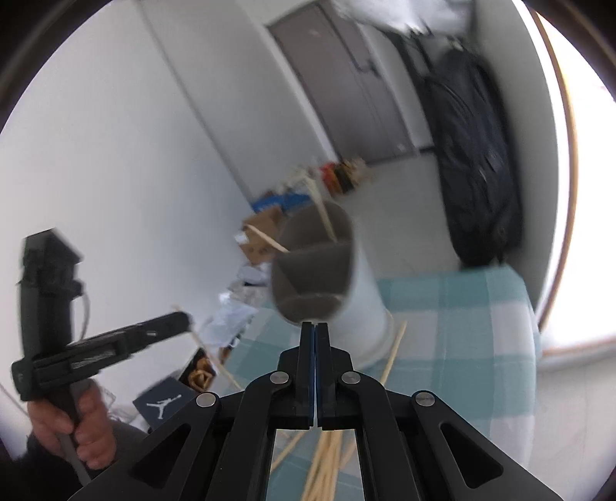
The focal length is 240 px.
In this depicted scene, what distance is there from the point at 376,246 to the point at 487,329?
994 mm

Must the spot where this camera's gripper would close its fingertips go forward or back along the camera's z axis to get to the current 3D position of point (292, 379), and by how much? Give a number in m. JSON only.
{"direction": "back", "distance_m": 0.049}

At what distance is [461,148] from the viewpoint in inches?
11.83

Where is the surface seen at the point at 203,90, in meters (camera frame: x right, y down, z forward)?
(-0.735, -1.165, 1.107)

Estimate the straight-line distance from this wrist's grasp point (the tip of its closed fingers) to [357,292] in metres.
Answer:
0.095

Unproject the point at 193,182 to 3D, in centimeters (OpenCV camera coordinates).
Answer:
(-64.9, -45.5, 109.3)

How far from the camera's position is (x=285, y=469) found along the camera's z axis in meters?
0.195

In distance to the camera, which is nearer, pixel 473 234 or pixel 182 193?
pixel 473 234

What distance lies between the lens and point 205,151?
3.768 ft

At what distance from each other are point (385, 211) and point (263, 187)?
854mm

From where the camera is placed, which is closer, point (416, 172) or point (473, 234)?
point (473, 234)

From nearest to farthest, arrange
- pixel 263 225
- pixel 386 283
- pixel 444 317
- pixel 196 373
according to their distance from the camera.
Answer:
pixel 444 317, pixel 386 283, pixel 196 373, pixel 263 225

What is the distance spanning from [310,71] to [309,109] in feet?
1.464

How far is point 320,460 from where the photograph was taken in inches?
7.50

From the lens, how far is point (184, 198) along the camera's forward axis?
1047 mm

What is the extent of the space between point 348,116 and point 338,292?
244.1cm

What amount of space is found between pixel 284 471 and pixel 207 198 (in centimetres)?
127.8

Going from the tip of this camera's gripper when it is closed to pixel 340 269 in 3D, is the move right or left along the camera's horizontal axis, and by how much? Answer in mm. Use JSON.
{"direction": "right", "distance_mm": 25}

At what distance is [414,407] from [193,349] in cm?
120.8

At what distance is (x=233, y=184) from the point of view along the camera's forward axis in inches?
52.09

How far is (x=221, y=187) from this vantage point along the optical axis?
1249mm

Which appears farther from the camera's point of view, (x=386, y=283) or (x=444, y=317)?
(x=386, y=283)

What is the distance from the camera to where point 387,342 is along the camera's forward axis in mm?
268

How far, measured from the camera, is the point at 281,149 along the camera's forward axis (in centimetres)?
177.0

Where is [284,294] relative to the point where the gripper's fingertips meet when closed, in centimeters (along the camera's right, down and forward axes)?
(-3.7, -0.6, 14.8)

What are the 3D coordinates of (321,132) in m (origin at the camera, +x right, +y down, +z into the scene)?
(0.069, -1.468, 2.274)

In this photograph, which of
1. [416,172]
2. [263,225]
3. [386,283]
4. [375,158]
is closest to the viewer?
[386,283]
